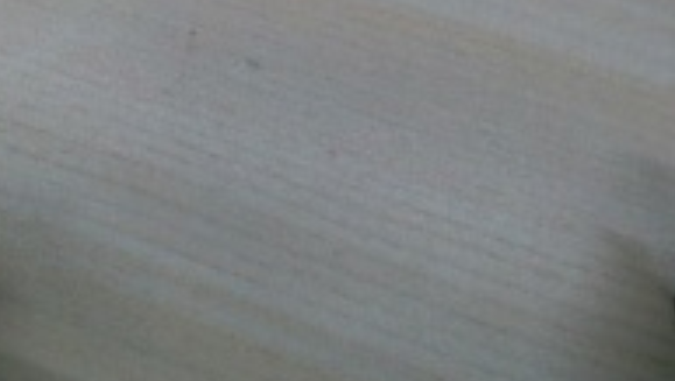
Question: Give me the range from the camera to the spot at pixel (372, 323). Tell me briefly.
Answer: Along the camera's viewing axis, the spot at pixel (372, 323) is 4 in out.

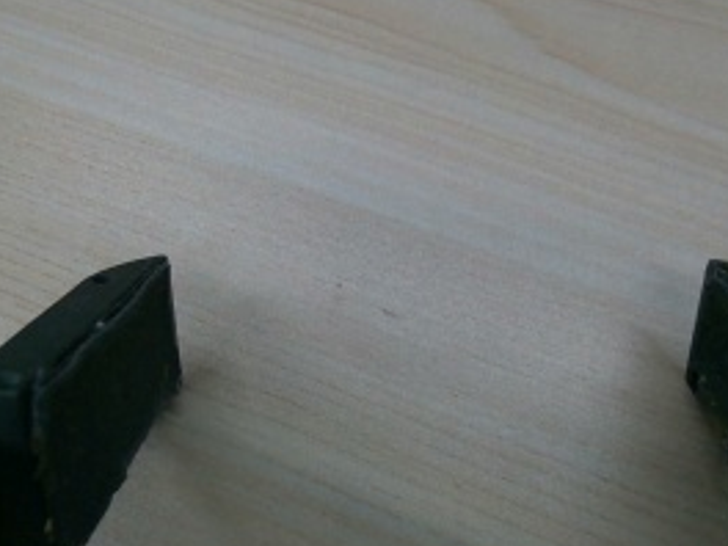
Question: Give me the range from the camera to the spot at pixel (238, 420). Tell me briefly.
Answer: Along the camera's viewing axis, the spot at pixel (238, 420) is 4 in out.

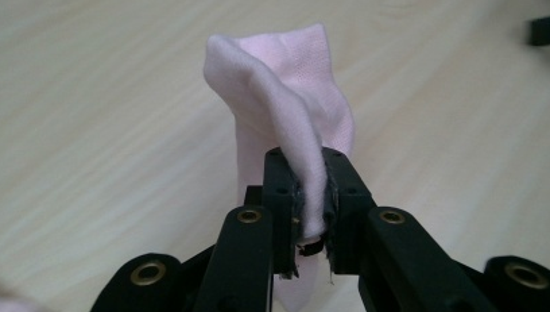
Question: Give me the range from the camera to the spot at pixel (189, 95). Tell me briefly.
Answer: Along the camera's viewing axis, the spot at pixel (189, 95) is 8 in out.

